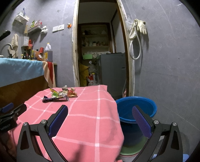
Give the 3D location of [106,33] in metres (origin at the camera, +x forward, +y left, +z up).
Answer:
(1.945, -0.214, 1.491)

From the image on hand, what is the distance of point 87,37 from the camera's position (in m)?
1.96

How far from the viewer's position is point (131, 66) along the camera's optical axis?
3.074 feet

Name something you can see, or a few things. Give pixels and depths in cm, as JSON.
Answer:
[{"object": "blue bucket", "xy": [147, 103], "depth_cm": 41.2}]

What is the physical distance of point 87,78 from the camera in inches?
72.01

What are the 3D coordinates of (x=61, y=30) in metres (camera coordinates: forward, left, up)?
(0.734, 0.501, 0.693)

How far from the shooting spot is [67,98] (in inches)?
12.87

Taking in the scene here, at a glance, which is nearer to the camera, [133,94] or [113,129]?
[113,129]

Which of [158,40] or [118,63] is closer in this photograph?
[158,40]

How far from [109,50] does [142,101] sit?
76.57 inches

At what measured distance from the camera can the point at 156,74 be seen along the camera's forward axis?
61.3 cm

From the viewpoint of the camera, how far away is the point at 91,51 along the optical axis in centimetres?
205.2

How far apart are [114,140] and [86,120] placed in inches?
3.97

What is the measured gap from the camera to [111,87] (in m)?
1.33

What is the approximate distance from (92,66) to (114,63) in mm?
742

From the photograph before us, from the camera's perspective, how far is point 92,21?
1790 millimetres

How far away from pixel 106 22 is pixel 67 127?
8.630ft

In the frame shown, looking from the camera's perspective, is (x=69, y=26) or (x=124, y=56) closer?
(x=69, y=26)
